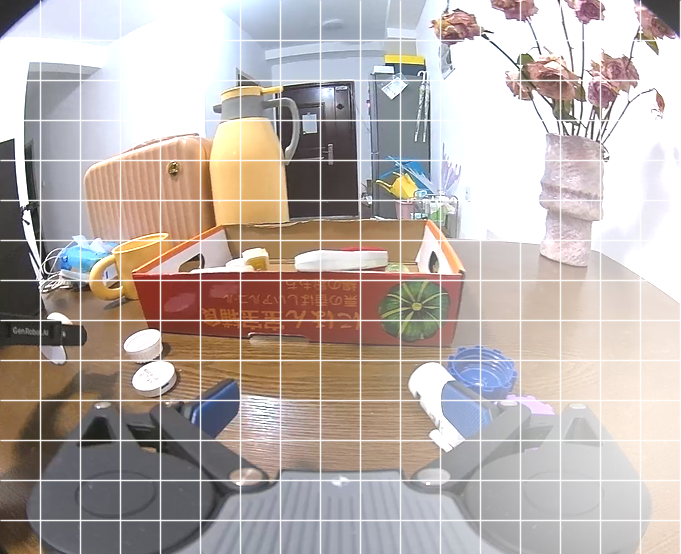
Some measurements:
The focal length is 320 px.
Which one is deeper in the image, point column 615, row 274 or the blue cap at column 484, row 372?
Point column 615, row 274

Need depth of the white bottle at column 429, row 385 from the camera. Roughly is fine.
About 187 millimetres

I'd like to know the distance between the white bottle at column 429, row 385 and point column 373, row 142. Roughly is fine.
About 2997 millimetres

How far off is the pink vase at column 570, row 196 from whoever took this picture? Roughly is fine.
About 436 millimetres

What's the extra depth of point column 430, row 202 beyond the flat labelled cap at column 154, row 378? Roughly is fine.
About 1639 millimetres

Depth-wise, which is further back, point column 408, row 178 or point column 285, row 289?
Point column 408, row 178

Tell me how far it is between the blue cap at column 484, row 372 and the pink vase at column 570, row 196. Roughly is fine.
About 427 millimetres

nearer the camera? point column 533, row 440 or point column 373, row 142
Point column 533, row 440

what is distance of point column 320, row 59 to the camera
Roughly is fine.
About 3881 millimetres

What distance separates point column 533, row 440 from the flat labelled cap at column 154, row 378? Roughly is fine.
About 258 millimetres

